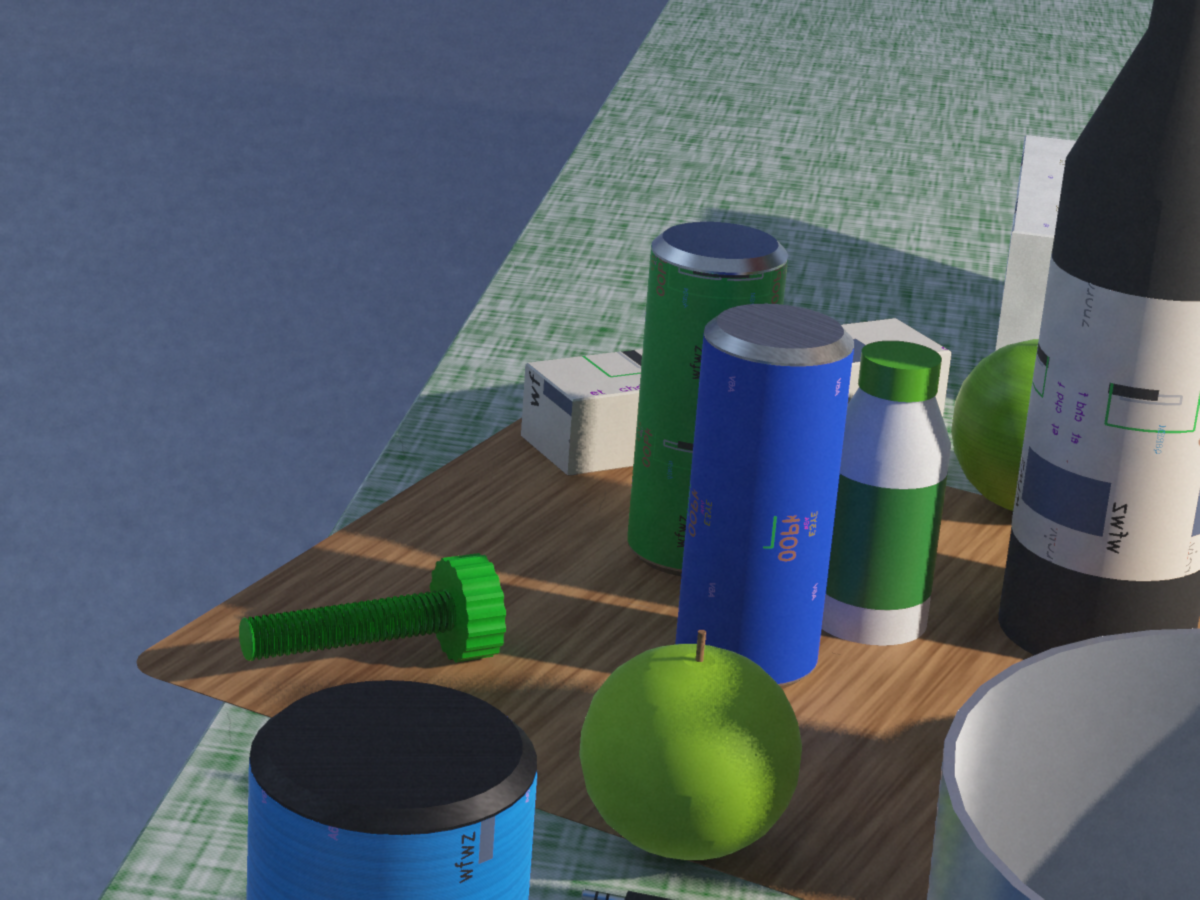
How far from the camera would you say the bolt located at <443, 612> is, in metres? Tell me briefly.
0.908 m.

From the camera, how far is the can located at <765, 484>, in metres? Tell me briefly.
Depth: 0.878 m.

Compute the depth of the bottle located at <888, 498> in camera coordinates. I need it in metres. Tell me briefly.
0.932 m or so.

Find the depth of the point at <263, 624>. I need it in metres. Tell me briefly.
Estimated at 0.882 m.

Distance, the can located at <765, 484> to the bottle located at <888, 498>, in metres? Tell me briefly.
roughly 0.073 m

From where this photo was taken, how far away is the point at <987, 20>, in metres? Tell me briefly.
Estimated at 1.954 m.

